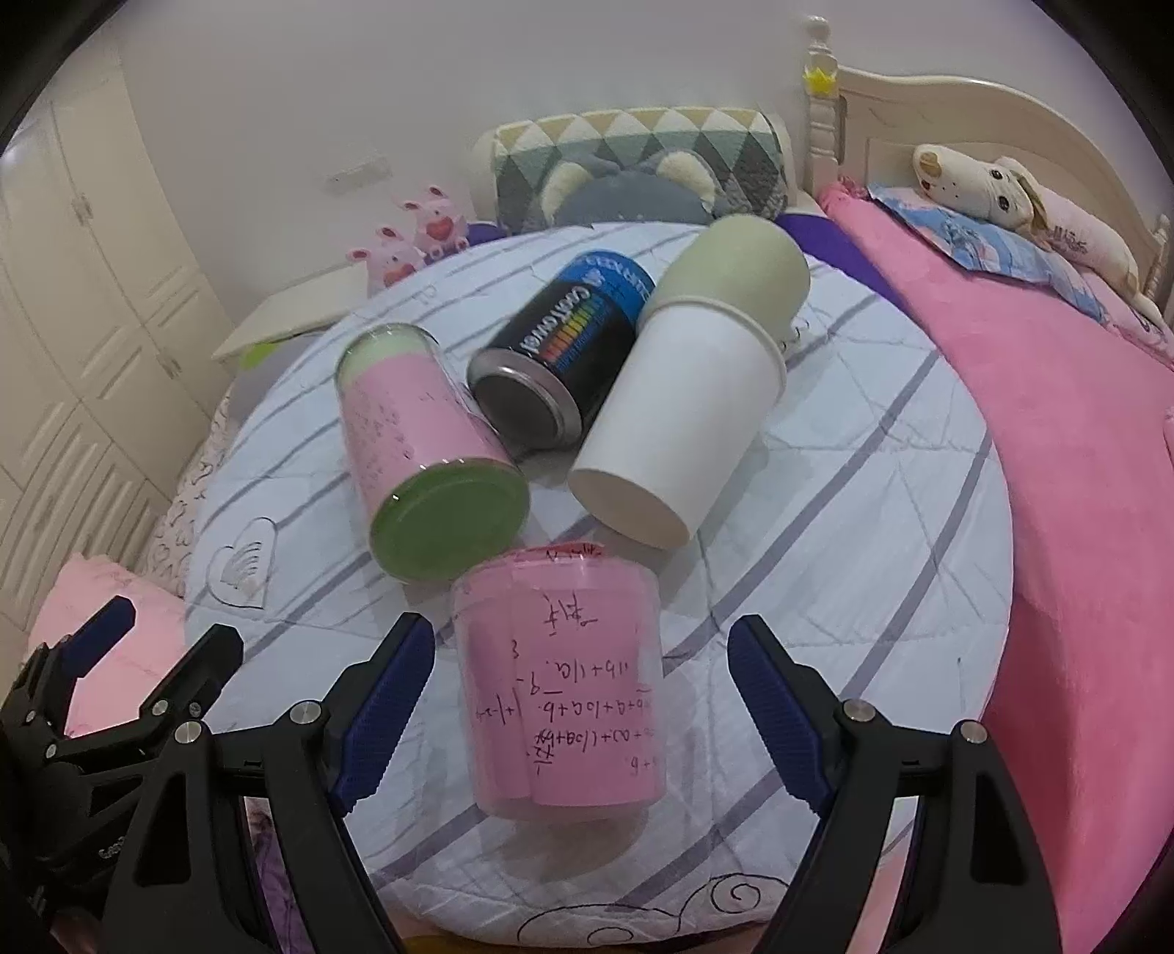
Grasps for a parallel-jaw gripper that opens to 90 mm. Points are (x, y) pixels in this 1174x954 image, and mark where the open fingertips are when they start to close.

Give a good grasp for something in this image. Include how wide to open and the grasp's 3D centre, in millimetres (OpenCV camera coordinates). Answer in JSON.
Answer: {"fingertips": [[440, 702], [700, 683]], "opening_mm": 77, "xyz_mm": [-4, 56, 120]}

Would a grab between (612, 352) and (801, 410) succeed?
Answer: Yes

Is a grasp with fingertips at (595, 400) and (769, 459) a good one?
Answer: Yes

